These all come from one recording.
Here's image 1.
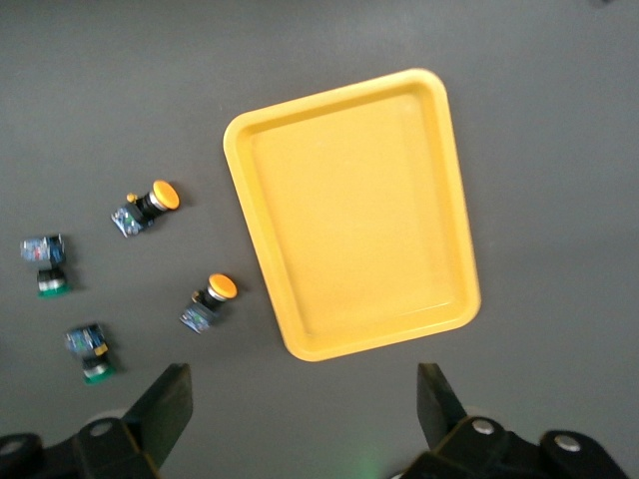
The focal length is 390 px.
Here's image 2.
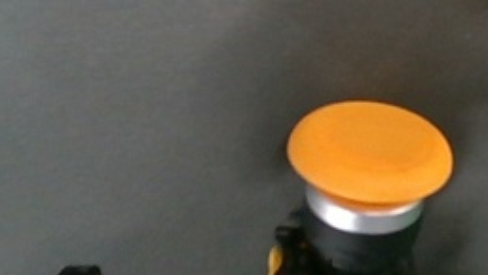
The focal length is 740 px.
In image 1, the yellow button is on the left.
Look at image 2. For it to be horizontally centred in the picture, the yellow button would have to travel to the left.
